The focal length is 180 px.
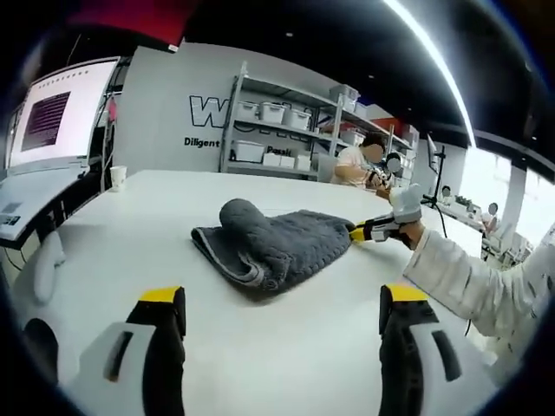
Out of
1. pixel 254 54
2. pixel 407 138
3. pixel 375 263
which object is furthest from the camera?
pixel 407 138

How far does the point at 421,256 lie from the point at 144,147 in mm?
2880

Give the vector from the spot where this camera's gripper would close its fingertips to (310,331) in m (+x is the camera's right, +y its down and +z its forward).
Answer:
(0.036, 0.091, 0.050)

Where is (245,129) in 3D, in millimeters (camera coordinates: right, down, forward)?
(-533, -1190, 2573)

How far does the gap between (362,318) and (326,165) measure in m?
1.728

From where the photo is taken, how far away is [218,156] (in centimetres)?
254.8

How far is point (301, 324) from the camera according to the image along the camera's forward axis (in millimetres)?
183

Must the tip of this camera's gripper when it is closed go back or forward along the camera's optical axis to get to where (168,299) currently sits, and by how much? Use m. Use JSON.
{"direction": "back", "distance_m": 0.043}

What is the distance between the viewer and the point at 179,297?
94mm

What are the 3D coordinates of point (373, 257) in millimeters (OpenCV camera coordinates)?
(205, 111, 361)

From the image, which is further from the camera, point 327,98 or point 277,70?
point 327,98

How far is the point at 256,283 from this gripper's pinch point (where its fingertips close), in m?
0.097

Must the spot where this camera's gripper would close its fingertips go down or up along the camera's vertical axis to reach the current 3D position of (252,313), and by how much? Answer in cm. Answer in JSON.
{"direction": "down", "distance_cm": 7.4}

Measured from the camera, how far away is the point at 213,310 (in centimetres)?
18.0

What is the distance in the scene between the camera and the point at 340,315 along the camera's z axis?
0.202 metres

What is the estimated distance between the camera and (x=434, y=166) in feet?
4.879

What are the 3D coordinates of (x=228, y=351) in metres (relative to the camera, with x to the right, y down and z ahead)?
(-0.051, 0.140, 0.133)

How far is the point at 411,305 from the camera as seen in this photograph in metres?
0.071

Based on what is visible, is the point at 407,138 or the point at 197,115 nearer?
the point at 197,115

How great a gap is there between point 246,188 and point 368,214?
1.743ft

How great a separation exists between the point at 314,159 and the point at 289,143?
0.500m

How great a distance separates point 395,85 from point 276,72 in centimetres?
225.6

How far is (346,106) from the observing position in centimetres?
252.3

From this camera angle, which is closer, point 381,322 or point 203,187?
point 381,322

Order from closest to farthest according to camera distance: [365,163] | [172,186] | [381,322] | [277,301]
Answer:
[381,322], [277,301], [172,186], [365,163]

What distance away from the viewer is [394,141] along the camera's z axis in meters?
3.536

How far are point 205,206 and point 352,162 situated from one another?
4.596ft
